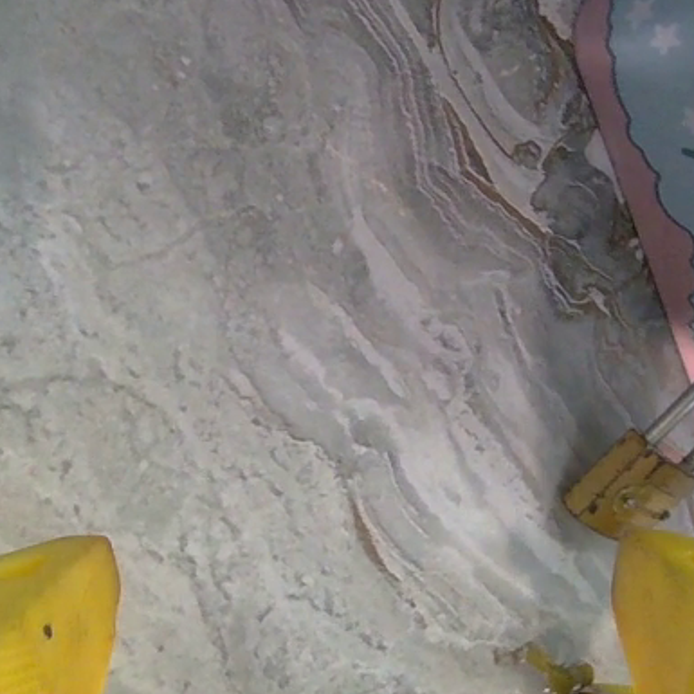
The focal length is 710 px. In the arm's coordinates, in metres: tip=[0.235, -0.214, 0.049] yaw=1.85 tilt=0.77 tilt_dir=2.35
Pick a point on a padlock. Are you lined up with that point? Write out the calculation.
Padlock: pixel (633, 487)
Spot straight below the gripper: (225, 496)
Error right in the image ≈ 0.098 m
Error up in the image ≈ -0.017 m
Image right, in the arm's axes = (cos(yaw), sin(yaw)) = (cos(1.85), sin(1.85)) = (-0.276, 0.961)
Image up, in the arm's axes = (-sin(yaw), cos(yaw)) = (-0.961, -0.276)
Move = error right * image right + error up * image up = 0.098 * (-0.276, 0.961) + (-0.017) * (-0.961, -0.276) = (-0.011, 0.099) m
New position = tip + move = (0.235, -0.214) + (-0.011, 0.099) = (0.224, -0.115) m
Distance to move = sqrt((-0.011)^2 + 0.099^2) = 0.100 m
Lined up (within 0.02 m)? 0.100 >= 0.02, so no
